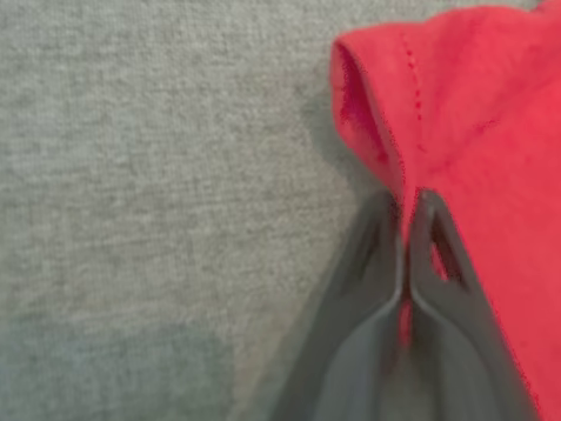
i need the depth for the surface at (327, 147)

0.100m

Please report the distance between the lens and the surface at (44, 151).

0.093m

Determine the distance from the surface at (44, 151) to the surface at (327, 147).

0.044m

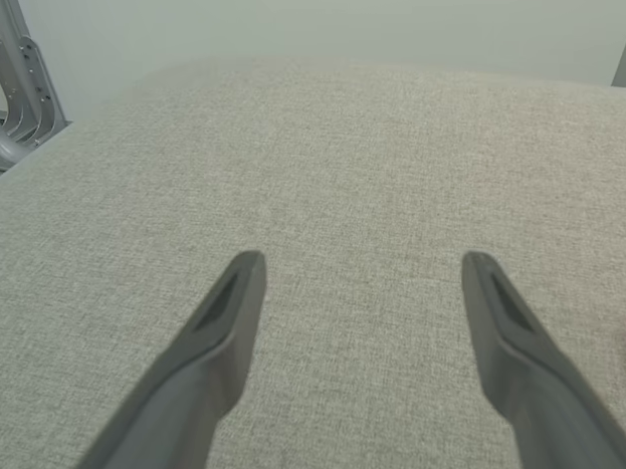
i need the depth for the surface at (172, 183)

0.292m

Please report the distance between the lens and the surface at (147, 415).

0.069m

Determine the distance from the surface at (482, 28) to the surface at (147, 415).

0.739m

